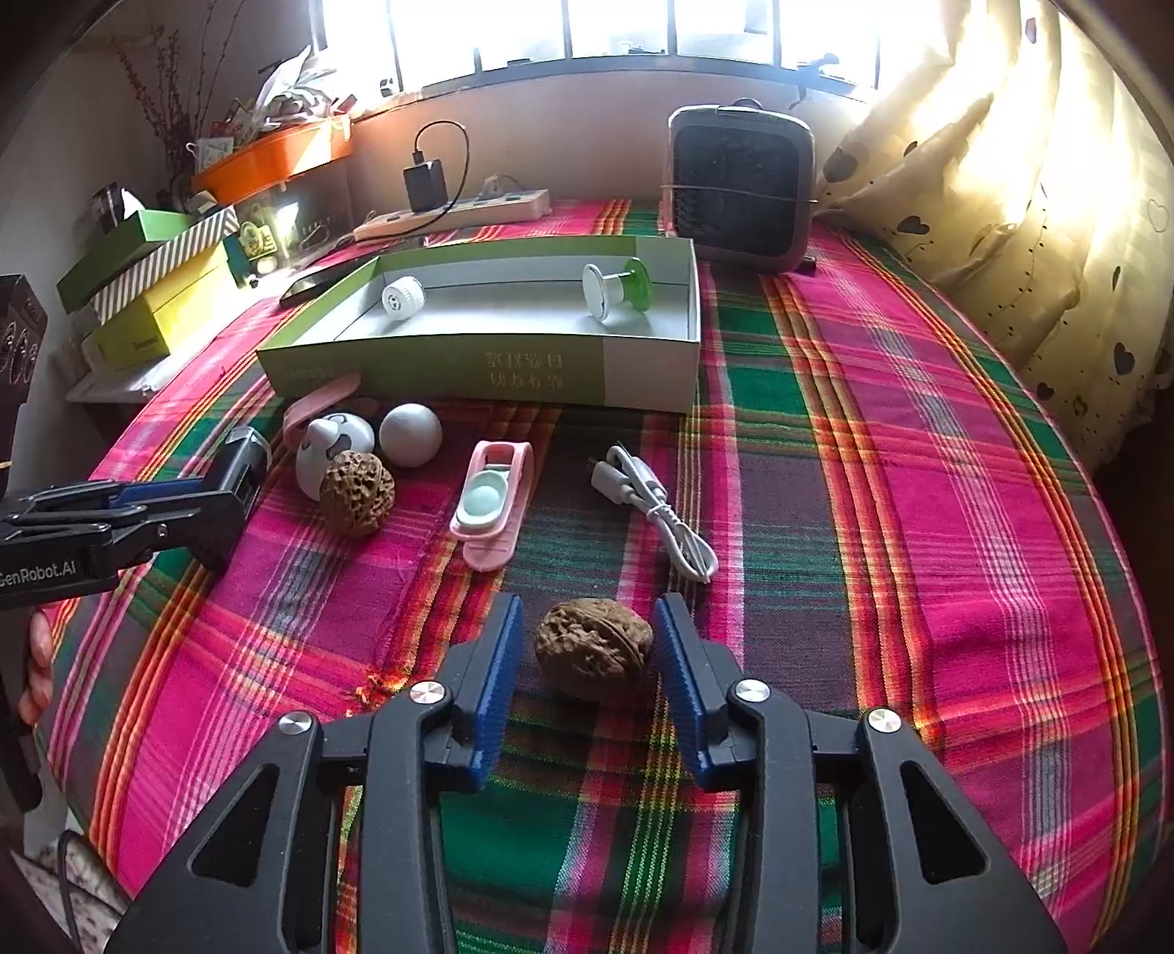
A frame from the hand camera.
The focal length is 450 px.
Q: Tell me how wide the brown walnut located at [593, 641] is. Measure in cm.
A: Roughly 2.9 centimeters
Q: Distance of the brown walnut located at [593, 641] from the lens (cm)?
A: Roughly 10.2 centimeters
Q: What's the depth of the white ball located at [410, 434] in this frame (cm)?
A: Roughly 16.7 centimeters
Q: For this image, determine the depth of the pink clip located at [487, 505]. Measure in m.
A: Roughly 0.133 meters
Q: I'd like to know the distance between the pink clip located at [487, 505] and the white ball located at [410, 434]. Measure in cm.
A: Roughly 5.8 centimeters
